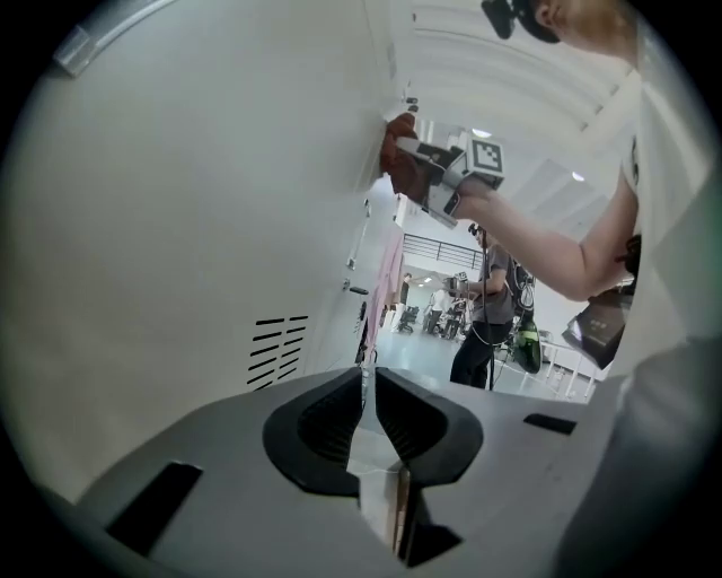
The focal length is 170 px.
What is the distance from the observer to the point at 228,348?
75mm

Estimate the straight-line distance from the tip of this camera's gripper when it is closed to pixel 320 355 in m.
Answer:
0.124

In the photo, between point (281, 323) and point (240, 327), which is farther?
point (281, 323)

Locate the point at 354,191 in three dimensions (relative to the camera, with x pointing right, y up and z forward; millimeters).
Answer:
(-10, 118, 193)

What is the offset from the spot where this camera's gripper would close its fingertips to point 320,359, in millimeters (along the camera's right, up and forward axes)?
(-65, -44, 105)

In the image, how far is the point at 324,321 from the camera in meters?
0.198

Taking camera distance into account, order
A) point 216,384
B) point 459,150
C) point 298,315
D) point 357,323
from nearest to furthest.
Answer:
point 216,384
point 298,315
point 459,150
point 357,323

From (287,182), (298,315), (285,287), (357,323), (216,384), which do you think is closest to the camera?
(216,384)

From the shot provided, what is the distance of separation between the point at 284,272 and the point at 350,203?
0.126 metres

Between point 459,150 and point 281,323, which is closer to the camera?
point 281,323

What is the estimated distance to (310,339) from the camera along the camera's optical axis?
17.2cm

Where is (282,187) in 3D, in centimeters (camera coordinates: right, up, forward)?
(-4.9, 6.1, 9.0)

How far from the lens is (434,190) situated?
0.240 meters

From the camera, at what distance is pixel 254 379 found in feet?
0.315

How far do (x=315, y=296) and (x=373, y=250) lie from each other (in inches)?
9.76

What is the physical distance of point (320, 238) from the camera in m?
0.147

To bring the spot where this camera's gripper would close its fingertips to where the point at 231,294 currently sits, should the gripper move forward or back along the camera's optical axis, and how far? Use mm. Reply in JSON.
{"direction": "back", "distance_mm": 36}

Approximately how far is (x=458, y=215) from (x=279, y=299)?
286mm

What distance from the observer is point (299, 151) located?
0.091 m

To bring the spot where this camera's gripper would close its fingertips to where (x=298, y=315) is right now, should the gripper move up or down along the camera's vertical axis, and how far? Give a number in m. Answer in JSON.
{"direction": "up", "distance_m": 0.029}

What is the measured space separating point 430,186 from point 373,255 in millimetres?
193

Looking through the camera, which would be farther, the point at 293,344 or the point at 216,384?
the point at 293,344

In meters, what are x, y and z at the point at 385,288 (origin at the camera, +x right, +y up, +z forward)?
(0.156, -0.007, 1.191)

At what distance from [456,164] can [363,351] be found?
1.200 m

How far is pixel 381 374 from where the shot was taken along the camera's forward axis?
0.091 m

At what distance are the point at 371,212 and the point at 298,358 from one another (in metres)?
0.258

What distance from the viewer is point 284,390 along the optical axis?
7.3 centimetres
